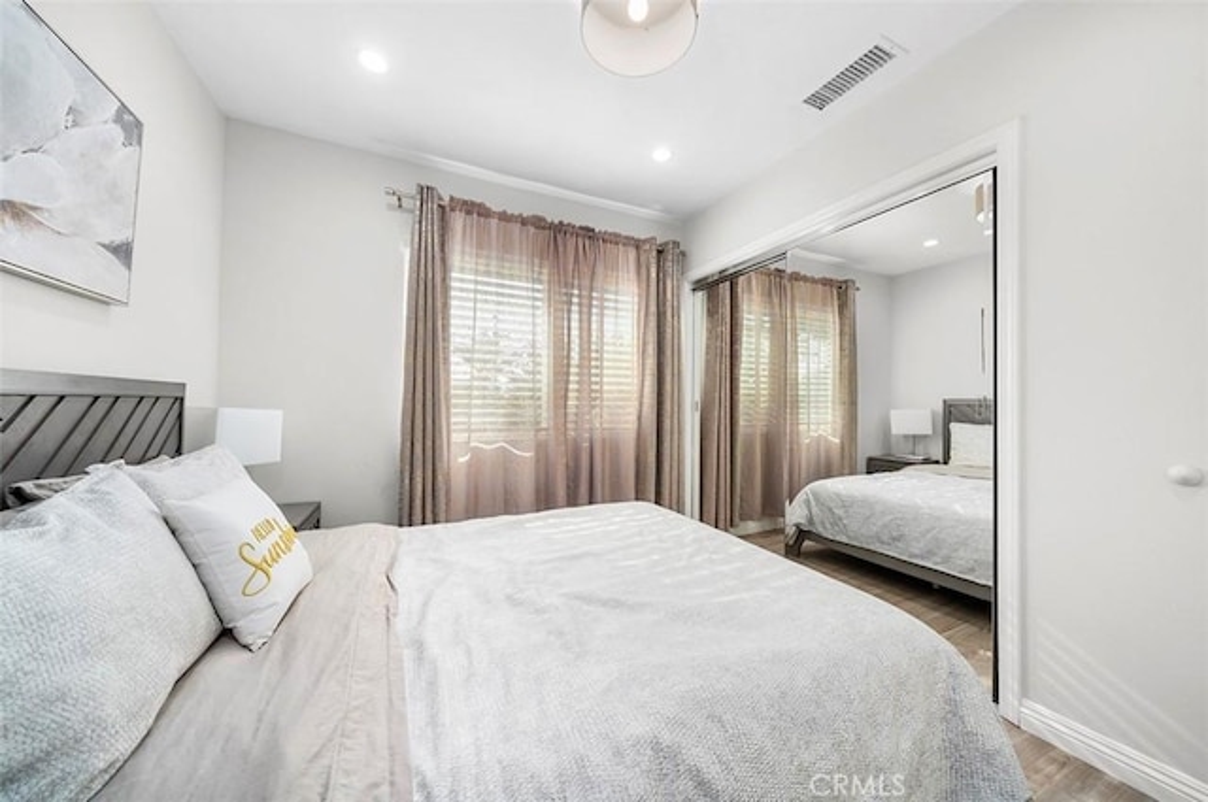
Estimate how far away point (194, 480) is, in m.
1.18
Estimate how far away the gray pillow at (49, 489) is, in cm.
105.5
